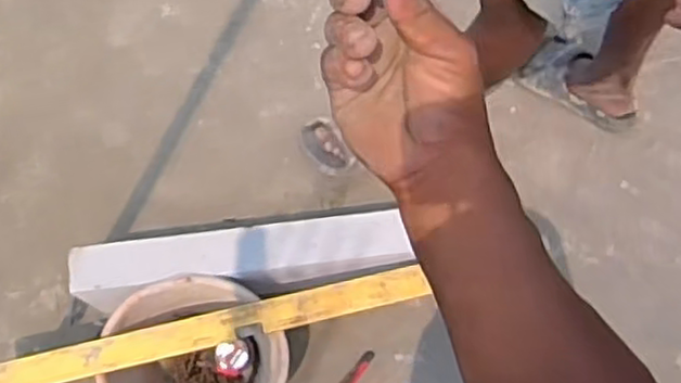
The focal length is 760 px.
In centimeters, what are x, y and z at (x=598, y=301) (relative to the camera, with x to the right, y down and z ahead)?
(48.4, 20.7, 144.3)

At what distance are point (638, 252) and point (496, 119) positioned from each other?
1.214ft

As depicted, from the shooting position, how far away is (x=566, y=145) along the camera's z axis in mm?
1523

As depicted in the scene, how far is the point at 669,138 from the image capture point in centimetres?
151.4

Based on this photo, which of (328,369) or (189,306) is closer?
(189,306)

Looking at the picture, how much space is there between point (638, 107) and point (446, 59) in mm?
1278

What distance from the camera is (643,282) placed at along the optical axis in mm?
1438

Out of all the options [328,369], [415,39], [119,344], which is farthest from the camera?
[328,369]

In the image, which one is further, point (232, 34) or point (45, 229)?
point (232, 34)

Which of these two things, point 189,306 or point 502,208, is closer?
point 502,208

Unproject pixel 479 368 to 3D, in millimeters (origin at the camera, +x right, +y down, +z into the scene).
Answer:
(74, 94, 403)

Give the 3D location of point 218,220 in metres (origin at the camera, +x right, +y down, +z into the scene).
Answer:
(-0.229, 0.055, 1.419)

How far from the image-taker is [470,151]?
0.398 meters

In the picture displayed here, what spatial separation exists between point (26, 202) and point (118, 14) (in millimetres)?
454

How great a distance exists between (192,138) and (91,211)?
24.3 cm

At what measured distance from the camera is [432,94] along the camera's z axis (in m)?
0.391

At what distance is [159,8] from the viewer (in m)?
1.628

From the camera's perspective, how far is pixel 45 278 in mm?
1421

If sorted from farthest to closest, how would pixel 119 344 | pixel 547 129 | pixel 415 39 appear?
pixel 547 129 → pixel 119 344 → pixel 415 39

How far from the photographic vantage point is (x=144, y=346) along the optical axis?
1150 millimetres

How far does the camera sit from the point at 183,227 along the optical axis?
140.2 centimetres

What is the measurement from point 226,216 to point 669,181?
852mm

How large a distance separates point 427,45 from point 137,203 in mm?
1160
